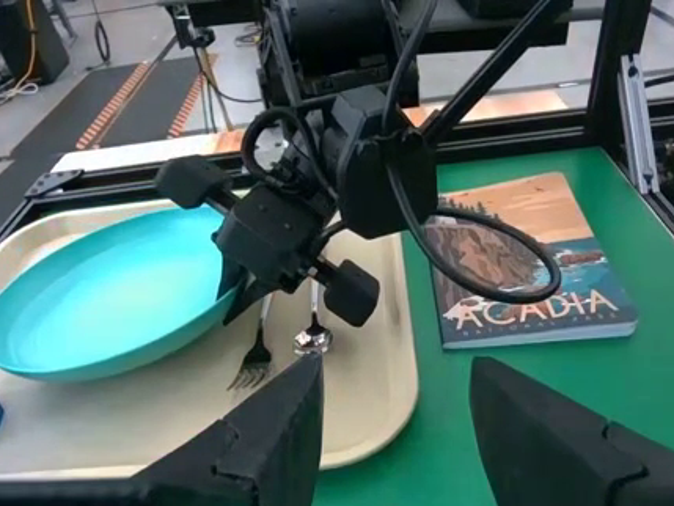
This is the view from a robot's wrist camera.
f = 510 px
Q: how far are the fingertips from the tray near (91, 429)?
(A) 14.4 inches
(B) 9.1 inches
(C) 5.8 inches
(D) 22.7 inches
(A) 14.4 inches
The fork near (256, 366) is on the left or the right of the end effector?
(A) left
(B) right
(A) left
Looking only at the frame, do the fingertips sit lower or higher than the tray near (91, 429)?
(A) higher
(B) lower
(A) higher
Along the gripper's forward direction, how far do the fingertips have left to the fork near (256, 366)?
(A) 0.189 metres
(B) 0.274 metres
(B) 0.274 metres
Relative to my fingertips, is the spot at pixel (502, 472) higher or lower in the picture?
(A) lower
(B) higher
(A) lower
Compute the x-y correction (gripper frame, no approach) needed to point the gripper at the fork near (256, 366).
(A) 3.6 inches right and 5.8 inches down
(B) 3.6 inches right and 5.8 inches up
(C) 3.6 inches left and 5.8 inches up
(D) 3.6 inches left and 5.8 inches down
(D) 3.6 inches left and 5.8 inches down
